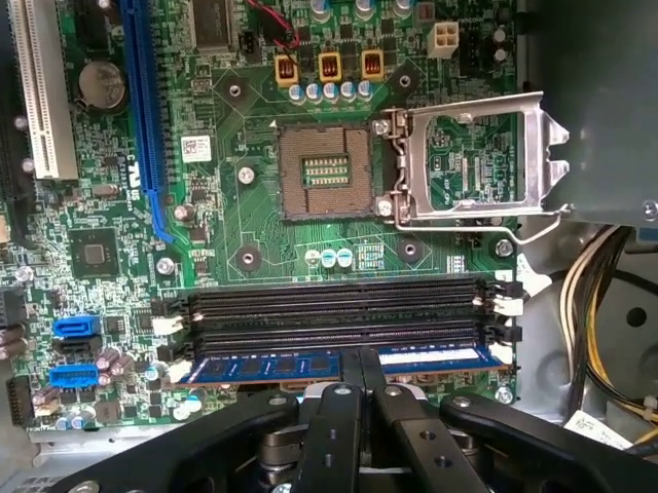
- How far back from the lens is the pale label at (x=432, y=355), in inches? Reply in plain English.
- Roughly 6.9 in.
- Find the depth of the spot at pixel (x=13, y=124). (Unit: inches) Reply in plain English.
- About 6.8 in from the camera.
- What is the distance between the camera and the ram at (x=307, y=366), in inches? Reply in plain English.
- It's roughly 6.9 in from the lens.
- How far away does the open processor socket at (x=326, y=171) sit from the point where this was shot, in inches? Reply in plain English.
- Estimated at 7.1 in.
